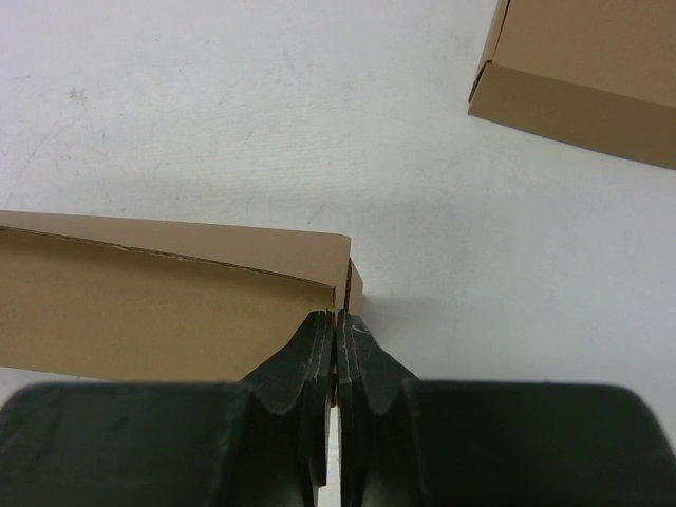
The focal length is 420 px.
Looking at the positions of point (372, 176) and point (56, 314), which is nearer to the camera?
point (56, 314)

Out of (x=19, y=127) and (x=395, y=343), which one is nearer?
(x=395, y=343)

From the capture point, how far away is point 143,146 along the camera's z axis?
0.391 metres

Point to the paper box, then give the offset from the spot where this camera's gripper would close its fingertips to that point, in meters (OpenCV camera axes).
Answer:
[158,306], offset (-0.074, 0.005, 0.030)

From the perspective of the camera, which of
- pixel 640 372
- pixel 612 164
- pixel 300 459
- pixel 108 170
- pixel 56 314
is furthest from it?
pixel 108 170

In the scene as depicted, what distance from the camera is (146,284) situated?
0.182 m

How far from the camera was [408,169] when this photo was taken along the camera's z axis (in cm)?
36.3

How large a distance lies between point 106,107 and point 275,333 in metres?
0.351

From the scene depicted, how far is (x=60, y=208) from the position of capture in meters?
0.387

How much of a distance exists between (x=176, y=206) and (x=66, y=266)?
7.77 inches

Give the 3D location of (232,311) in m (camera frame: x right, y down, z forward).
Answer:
(-0.044, 0.025, 0.176)

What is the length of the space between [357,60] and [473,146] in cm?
13.4

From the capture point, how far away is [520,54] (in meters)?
0.305

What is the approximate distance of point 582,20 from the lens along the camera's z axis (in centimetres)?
30.4

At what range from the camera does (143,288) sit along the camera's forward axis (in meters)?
0.181

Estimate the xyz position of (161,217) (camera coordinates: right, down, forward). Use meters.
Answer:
(-0.159, -0.032, 0.377)

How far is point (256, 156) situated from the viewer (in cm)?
37.8

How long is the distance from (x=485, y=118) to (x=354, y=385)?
33.9 centimetres
